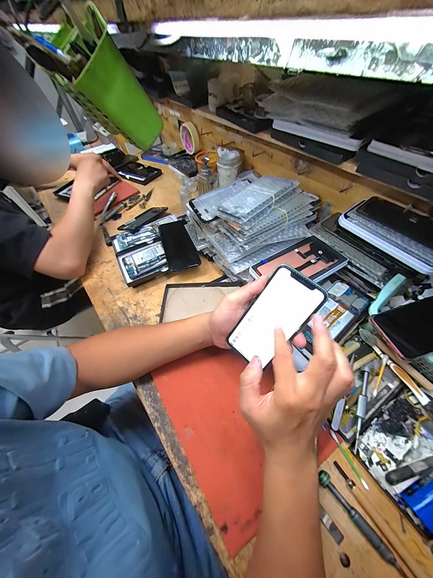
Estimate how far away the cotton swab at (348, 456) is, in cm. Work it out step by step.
Opposite edges: (330, 429), (368, 491)
Real span ≈ 10.5 cm
Apparent span = √((368 − 330)² + (491 − 429)²) = 73 px
Focal length ≈ 200 px
Distance from the camera = focal length × real span ÷ apparent span = 200 × 10.5 ÷ 73 = 28.8 cm
